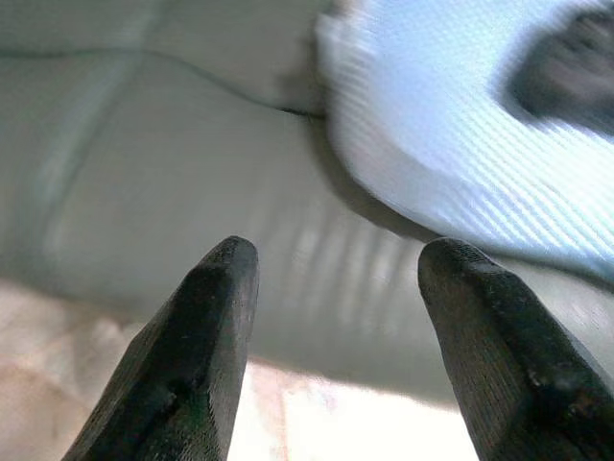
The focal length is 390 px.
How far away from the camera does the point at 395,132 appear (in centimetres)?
29.5

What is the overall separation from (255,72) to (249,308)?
1.216ft

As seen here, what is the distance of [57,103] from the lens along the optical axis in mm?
377

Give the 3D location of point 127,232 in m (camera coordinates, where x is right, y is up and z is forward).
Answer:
(-0.159, -0.006, 0.344)

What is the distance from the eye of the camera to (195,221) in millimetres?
344

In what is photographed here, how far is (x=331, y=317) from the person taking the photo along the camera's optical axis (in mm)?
338

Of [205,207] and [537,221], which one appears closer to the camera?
[537,221]

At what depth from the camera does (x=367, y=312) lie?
0.334 metres

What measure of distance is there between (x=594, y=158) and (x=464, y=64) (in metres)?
0.113

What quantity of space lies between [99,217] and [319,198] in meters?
0.197

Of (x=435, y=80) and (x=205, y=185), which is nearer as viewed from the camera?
(x=435, y=80)

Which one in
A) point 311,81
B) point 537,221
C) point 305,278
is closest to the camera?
point 537,221

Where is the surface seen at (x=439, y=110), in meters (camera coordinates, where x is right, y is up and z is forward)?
(0.098, 0.086, 0.291)

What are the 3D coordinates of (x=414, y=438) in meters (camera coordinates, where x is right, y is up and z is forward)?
(0.192, -0.382, 0.705)

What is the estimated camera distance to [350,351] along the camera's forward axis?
0.346 m

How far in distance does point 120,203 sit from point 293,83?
20.6cm

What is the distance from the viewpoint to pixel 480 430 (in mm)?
70

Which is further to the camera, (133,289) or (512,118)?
(133,289)

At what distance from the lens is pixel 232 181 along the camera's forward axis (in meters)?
0.356

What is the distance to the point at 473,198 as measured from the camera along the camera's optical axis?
11.23 inches

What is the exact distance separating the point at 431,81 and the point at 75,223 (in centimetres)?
32.3

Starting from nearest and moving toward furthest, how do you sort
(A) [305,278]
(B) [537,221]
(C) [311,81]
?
(B) [537,221] < (A) [305,278] < (C) [311,81]

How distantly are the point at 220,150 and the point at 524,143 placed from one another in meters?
0.255
